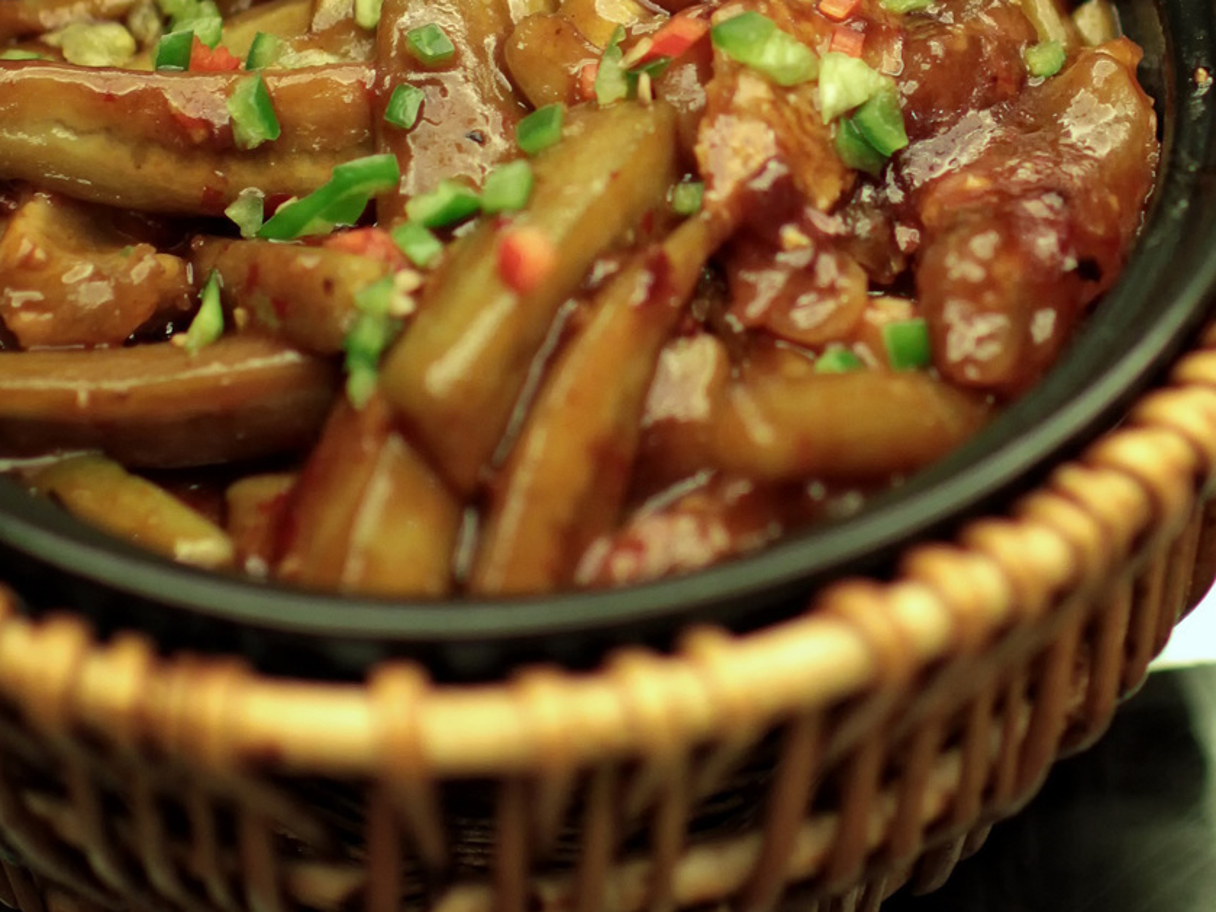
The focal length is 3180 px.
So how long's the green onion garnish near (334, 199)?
I'd say 0.019 meters.
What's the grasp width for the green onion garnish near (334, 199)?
It's about 0.006 meters across.
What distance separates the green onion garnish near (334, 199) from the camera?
Maybe 0.395 meters.
